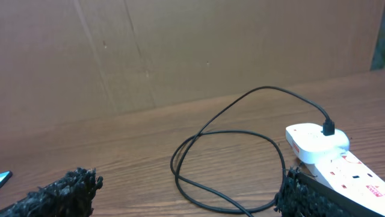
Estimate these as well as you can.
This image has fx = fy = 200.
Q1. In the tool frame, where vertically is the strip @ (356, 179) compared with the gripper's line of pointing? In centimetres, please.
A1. 11.6 down

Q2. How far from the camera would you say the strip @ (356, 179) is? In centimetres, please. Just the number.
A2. 24.9

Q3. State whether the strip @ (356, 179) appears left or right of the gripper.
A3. right

